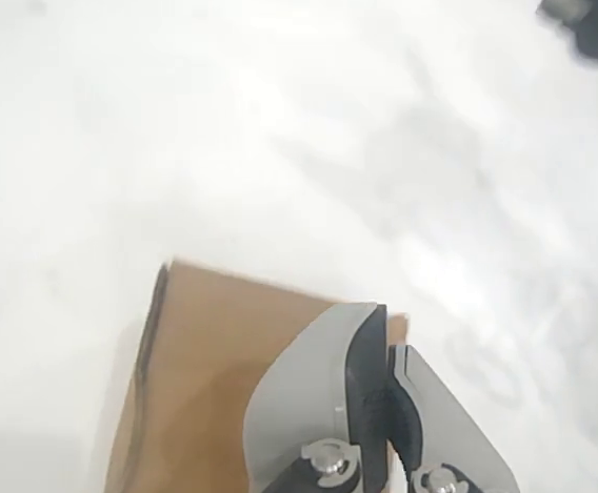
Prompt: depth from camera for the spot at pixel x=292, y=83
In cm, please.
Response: 31.1 cm

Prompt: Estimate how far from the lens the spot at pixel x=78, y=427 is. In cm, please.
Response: 20.5 cm

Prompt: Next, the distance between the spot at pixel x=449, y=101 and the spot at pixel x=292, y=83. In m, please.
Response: 0.110 m

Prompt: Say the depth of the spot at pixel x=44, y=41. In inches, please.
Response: 10.7 in

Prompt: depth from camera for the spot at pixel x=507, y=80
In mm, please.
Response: 381 mm

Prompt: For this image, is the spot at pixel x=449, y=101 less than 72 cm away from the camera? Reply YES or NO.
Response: YES

